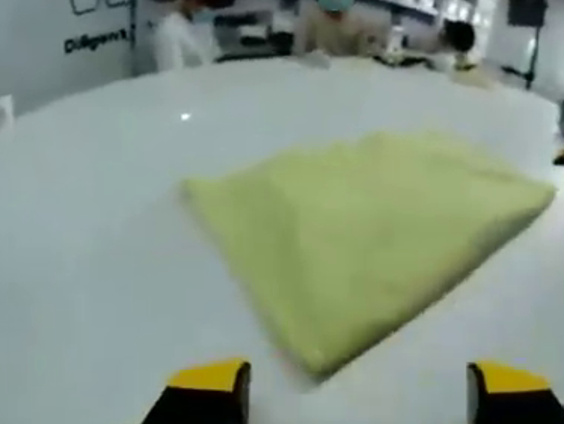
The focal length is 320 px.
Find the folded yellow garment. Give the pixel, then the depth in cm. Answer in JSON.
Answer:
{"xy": [368, 225], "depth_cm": 24.7}

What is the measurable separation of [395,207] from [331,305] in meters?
0.129

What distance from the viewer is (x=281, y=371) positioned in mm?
147

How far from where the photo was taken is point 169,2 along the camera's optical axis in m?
2.113

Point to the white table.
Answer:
[44,255]

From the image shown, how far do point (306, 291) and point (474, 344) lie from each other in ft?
0.351

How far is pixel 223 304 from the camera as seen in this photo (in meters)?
0.186

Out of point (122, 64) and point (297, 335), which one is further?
point (122, 64)

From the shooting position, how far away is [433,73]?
1190 millimetres

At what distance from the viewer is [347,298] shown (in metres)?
0.186

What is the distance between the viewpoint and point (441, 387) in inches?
5.12

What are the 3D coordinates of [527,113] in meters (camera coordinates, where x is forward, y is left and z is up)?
(0.733, -0.726, 0.318)

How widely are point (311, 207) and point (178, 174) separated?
15.2cm

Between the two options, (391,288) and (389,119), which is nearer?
(391,288)

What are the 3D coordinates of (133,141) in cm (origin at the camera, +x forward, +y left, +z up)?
(42.1, 21.9, 10.1)

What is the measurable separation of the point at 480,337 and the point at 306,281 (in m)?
0.114

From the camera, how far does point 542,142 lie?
498 mm

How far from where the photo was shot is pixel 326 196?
0.930 ft

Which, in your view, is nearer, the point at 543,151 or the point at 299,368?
the point at 299,368
